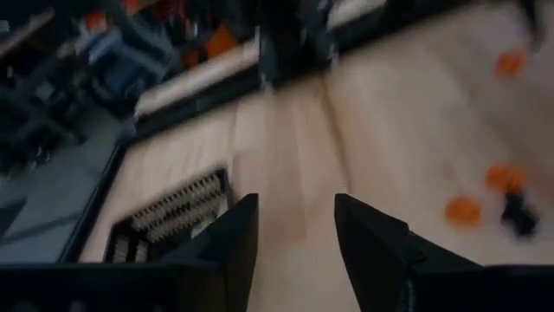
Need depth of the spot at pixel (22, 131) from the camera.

290.5 cm

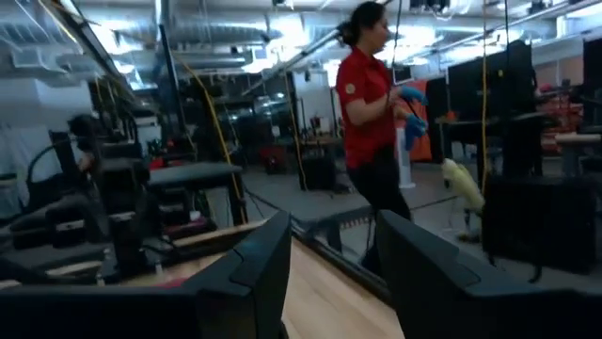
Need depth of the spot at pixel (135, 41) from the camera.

406.7 cm

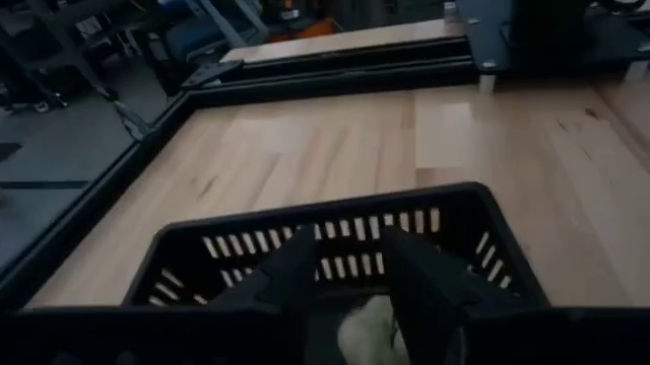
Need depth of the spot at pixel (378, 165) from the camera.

24.3 cm

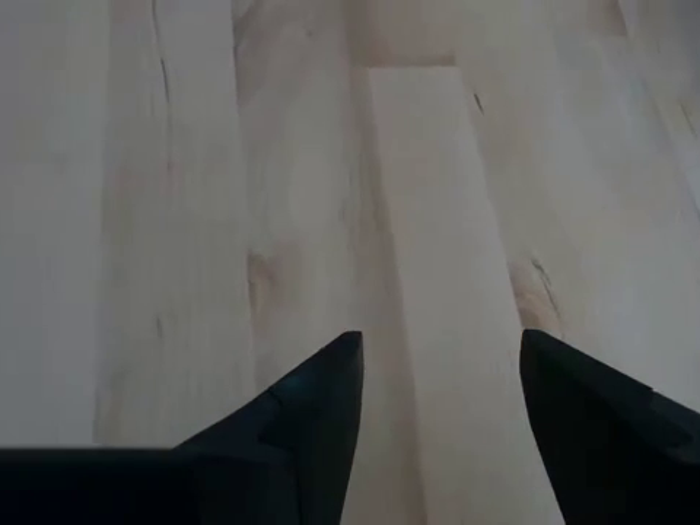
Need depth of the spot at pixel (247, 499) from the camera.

4.6 cm

